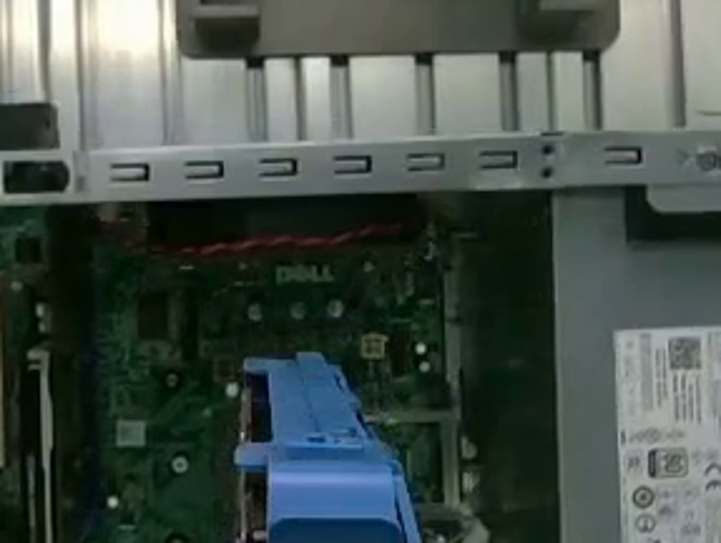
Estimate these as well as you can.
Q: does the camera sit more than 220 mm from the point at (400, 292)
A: Yes
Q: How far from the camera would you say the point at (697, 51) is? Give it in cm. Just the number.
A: 48.9
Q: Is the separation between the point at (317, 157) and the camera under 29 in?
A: Yes
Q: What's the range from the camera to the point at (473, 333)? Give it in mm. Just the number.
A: 441
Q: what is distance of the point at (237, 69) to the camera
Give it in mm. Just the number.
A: 467
